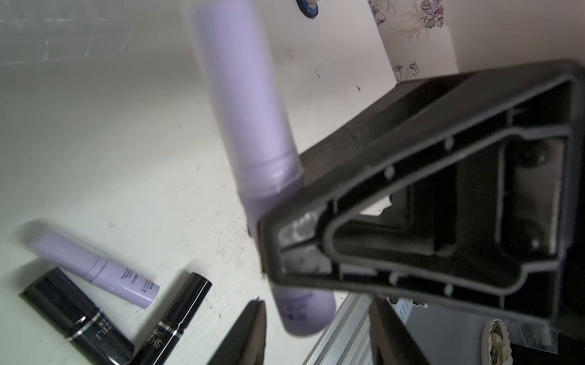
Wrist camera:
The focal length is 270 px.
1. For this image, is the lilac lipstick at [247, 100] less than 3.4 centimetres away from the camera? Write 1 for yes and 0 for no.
0
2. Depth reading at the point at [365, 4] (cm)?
54.4 centimetres.
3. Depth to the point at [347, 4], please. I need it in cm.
49.3 centimetres.
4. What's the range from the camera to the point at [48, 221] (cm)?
20.0 centimetres.
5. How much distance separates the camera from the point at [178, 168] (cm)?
25.6 centimetres.
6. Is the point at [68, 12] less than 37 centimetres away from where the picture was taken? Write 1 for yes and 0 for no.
1
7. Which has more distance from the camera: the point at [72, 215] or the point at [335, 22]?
The point at [335, 22].
